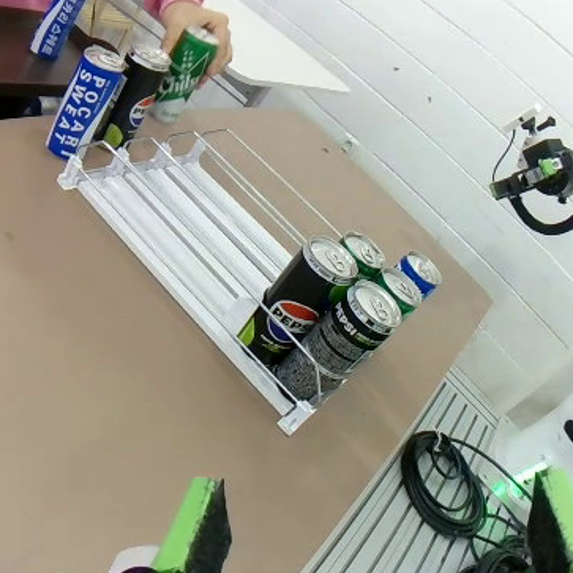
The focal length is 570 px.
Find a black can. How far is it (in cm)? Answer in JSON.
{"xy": [318, 277], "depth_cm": 49.8}
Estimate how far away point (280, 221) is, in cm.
81.3
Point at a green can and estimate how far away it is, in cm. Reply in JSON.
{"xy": [194, 49], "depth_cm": 66.5}
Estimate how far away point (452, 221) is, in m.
1.99
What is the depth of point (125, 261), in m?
0.57
